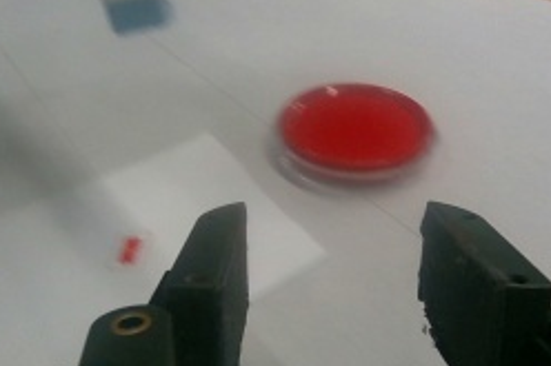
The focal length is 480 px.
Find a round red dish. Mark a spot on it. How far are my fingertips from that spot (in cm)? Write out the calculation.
Where the fingertips would meet: at (330, 242), depth ≈ 11.2 cm
Round red dish: at (356, 129), depth ≈ 23.8 cm
Forward = object depth - fingertip depth = 23.8 - 11.2 = 12.6 cm
Right of the fingertips ≈ 2.3 cm
Down from the fingertips ≈ -4.8 cm
Distance = √(forward² + right² + down²) = √(12.6² + 2.3² + (-4.8)²) = 13.7 cm
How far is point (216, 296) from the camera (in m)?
0.071
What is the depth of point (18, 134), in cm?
26.0
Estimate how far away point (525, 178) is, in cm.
23.0
